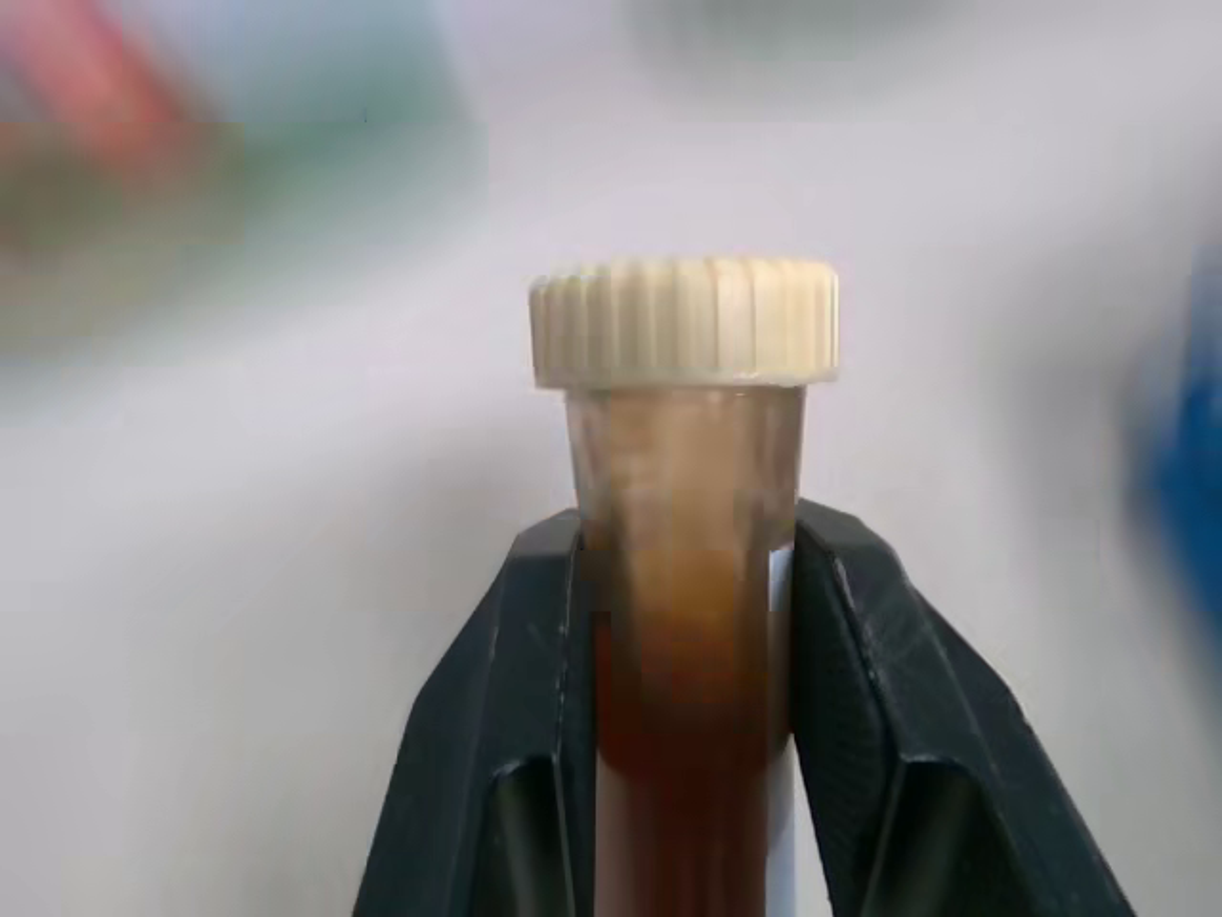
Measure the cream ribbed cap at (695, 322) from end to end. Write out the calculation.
Actual size ~ 3.2 cm
Opposite edges: (531, 325), (839, 321)
Size in pixels = sqrt((839 - 531)**2 + (325 - 321)**2) = 308 px
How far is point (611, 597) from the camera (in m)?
0.08
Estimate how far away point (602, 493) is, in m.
0.08
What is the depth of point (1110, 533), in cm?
15.8
